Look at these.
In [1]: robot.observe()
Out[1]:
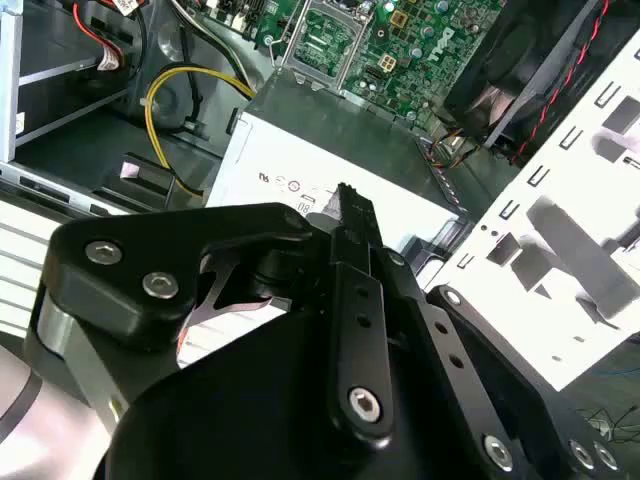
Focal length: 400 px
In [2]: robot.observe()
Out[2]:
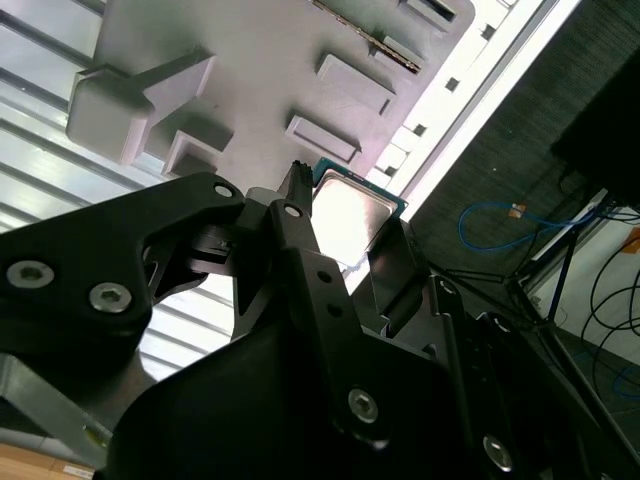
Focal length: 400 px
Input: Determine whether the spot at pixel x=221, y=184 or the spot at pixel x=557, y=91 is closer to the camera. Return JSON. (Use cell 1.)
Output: {"value": "spot at pixel x=557, y=91"}
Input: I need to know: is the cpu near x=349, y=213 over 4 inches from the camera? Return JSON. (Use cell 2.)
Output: {"value": true}
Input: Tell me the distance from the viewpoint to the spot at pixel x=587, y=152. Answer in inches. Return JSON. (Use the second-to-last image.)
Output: {"value_in": 14.1}
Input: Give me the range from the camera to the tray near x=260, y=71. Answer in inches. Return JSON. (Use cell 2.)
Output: {"value_in": 11.1}
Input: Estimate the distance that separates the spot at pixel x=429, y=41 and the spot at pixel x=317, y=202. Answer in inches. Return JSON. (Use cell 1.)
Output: {"value_in": 7.0}
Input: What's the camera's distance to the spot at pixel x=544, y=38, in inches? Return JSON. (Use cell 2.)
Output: {"value_in": 10.8}
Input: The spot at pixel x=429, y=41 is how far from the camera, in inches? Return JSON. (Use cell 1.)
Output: {"value_in": 12.0}
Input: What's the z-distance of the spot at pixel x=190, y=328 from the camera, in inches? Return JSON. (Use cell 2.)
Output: {"value_in": 16.7}
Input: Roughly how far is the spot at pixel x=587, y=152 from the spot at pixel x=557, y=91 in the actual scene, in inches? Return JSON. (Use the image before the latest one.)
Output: {"value_in": 8.8}
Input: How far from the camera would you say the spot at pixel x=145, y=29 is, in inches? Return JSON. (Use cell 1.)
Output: {"value_in": 12.4}
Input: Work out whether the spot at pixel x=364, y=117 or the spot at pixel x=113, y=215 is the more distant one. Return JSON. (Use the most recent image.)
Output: {"value": "spot at pixel x=364, y=117"}
